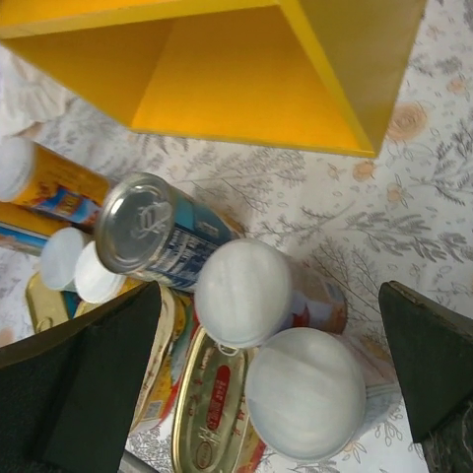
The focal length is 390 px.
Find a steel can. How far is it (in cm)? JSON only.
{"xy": [156, 236], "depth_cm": 29.6}
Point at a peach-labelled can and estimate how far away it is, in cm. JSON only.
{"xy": [29, 176], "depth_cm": 35.4}
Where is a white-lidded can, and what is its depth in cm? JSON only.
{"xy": [315, 396], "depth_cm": 19.3}
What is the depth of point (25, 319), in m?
0.52
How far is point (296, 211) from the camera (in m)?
0.37
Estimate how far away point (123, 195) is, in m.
0.32
